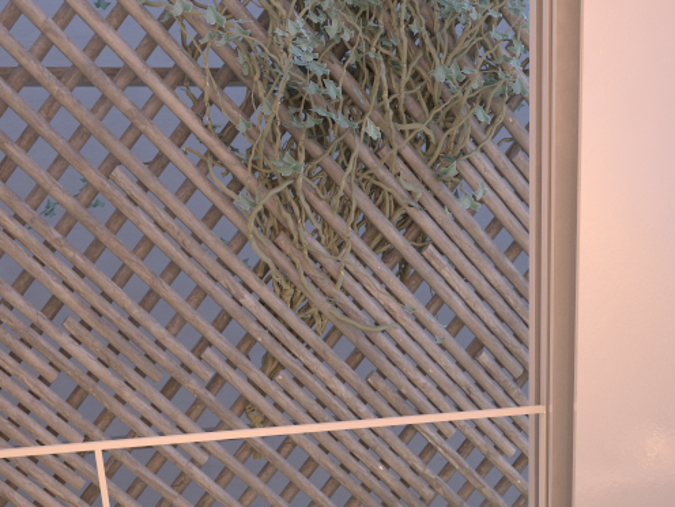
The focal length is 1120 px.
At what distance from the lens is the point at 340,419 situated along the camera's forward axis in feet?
9.69

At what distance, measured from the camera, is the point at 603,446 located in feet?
4.61

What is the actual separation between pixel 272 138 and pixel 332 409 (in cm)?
61

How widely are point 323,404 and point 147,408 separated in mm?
459

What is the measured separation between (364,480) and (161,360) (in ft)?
1.93

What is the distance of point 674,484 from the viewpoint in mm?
1426

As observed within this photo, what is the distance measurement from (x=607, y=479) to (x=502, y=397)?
169 centimetres

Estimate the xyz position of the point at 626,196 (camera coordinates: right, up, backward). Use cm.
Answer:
(33, 6, -142)

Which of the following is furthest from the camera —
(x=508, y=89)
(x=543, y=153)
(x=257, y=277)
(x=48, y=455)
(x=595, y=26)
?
(x=508, y=89)

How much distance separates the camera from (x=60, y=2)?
13.9ft

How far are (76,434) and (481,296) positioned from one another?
1086mm

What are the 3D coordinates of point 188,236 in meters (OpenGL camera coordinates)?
(-0.34, 0.03, -2.85)

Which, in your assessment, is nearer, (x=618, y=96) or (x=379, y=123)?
(x=618, y=96)

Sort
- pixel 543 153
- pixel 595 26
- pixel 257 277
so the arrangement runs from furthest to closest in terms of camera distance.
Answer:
pixel 257 277 → pixel 543 153 → pixel 595 26

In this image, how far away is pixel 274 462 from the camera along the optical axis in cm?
289

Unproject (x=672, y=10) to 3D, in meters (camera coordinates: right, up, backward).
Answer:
(0.36, 0.24, -1.43)

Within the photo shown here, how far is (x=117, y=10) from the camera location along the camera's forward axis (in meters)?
2.89

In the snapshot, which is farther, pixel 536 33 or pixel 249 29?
pixel 249 29

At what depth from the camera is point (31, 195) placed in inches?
111

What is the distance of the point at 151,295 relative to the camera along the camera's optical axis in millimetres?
2877

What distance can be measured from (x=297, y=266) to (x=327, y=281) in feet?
0.26

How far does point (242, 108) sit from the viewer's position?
2.94 m

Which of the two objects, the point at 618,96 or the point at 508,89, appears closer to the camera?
the point at 618,96
